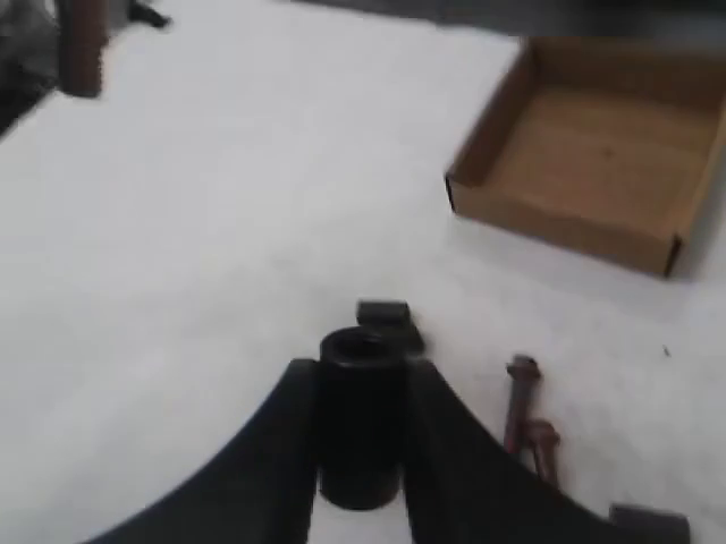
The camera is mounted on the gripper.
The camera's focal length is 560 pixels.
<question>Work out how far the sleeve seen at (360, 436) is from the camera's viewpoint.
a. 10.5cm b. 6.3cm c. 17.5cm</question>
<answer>a.</answer>
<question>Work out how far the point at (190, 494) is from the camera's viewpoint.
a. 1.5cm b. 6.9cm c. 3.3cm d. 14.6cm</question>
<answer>b.</answer>
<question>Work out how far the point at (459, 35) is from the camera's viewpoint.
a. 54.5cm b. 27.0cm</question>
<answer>a.</answer>
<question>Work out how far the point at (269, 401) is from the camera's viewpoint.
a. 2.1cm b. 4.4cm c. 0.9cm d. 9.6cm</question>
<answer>d.</answer>
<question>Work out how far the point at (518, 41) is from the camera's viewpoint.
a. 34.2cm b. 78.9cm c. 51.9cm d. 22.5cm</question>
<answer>c.</answer>
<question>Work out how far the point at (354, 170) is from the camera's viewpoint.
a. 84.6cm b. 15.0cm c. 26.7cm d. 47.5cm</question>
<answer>d.</answer>
